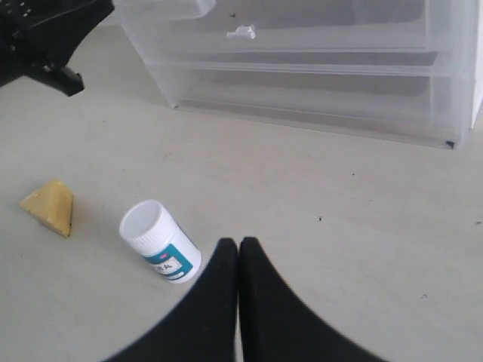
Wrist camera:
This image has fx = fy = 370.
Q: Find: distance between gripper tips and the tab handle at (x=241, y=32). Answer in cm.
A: The fingertips are 27.3 centimetres from the tab handle at (x=241, y=32).
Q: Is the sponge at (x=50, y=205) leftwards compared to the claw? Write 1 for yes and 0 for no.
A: 1
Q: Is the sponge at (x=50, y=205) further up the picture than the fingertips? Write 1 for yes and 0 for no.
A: 1.
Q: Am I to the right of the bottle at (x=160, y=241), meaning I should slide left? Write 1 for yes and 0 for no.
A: 1
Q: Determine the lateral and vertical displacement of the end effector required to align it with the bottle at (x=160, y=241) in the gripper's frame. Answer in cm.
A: The sideways and vertical offset from the gripper's axis to the bottle at (x=160, y=241) is 5.4 centimetres left and 6.8 centimetres down.
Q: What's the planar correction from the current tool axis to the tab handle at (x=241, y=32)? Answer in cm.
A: To center the tab handle at (x=241, y=32) on the tool axis, the gripper moves 0.5 centimetres right and 6.7 centimetres up.
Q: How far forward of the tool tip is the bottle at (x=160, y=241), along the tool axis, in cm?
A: 12.4 centimetres.
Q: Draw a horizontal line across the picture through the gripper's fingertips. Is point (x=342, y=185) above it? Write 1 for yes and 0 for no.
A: 1.
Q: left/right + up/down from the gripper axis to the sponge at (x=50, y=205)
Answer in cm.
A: To center the sponge at (x=50, y=205) on the tool axis, the gripper moves 20.2 centimetres left and 11.0 centimetres down.
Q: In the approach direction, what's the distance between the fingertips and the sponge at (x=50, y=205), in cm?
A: 26.7 centimetres along the approach axis.
